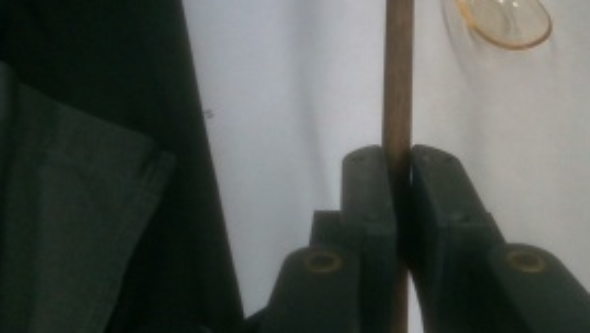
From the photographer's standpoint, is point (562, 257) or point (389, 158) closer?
point (389, 158)

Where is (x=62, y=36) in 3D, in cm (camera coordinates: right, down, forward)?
(-11.0, -6.3, 24.1)

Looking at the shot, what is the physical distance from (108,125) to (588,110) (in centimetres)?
21.1

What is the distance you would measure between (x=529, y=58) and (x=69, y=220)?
0.21m

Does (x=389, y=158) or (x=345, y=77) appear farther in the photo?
(x=345, y=77)

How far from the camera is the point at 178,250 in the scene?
23.0cm

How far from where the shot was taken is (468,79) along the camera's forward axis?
164 millimetres

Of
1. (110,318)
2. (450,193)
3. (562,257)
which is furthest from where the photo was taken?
(110,318)

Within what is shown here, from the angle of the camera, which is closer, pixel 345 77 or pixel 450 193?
pixel 450 193

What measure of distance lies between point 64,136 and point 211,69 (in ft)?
0.34

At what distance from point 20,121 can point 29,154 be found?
0.01 m

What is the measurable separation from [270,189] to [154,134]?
0.10 meters

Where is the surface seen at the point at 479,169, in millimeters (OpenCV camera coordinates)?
(66, 1, 163)

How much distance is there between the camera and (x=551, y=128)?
16.2 centimetres

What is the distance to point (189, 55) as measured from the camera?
171 mm

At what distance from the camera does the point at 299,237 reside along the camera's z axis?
0.17m

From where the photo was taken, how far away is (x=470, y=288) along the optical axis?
0.227 feet

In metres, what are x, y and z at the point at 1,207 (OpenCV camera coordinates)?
(-0.125, 0.017, 0.221)

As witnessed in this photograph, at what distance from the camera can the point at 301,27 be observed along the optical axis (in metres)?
0.17

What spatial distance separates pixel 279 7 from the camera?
169 millimetres

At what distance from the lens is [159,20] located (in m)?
0.24

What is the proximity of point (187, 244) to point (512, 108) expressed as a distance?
0.15 meters

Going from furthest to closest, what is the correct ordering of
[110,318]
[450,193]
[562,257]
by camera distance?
[110,318], [562,257], [450,193]
